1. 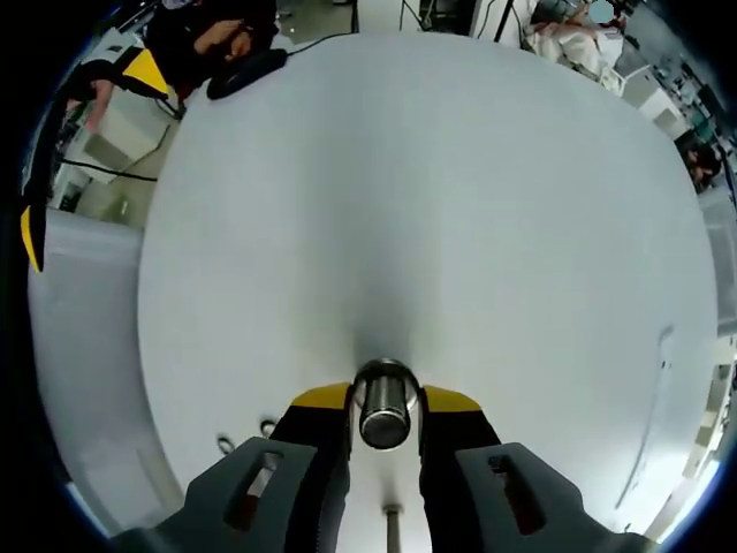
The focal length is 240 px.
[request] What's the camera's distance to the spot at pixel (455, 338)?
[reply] 13.9 centimetres
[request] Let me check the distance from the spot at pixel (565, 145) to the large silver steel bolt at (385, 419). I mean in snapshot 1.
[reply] 27.4 centimetres
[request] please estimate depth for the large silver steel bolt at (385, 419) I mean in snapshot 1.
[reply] 7.5 centimetres
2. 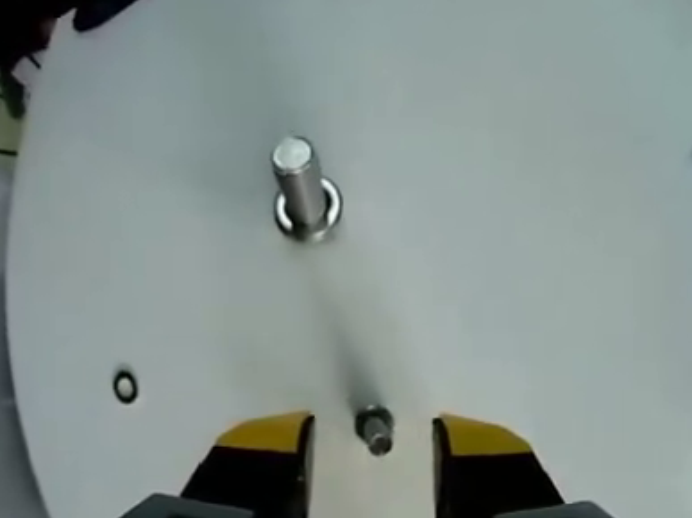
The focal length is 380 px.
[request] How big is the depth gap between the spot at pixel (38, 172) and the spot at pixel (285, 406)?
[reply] 5.1 centimetres
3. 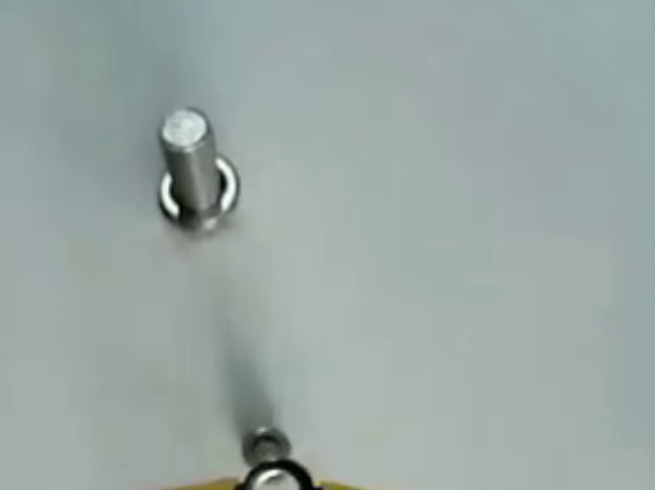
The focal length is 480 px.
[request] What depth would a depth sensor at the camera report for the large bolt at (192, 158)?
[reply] 15.3 centimetres
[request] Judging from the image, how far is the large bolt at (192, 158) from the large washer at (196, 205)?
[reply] 3.8 centimetres
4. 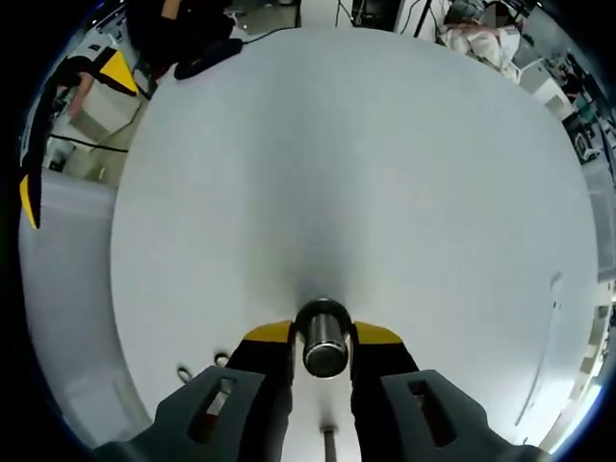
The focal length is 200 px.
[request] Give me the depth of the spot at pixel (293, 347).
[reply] 8.4 centimetres
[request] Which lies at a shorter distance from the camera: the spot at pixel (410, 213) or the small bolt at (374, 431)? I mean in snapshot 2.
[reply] the small bolt at (374, 431)
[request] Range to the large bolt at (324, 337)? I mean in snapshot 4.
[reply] 7.8 centimetres
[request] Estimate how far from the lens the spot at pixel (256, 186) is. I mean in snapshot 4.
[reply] 15.1 centimetres
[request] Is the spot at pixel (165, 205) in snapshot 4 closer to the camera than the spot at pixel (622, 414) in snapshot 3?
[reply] yes
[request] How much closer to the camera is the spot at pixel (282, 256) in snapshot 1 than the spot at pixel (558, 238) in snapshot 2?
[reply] 4.7 centimetres
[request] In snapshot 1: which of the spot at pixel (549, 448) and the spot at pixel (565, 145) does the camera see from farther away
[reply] the spot at pixel (565, 145)
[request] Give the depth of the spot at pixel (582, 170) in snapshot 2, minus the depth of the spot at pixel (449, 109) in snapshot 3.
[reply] -4.0 centimetres
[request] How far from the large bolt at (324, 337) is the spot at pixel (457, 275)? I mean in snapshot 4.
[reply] 12.7 centimetres
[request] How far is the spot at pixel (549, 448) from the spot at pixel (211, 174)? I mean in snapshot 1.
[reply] 36.7 centimetres
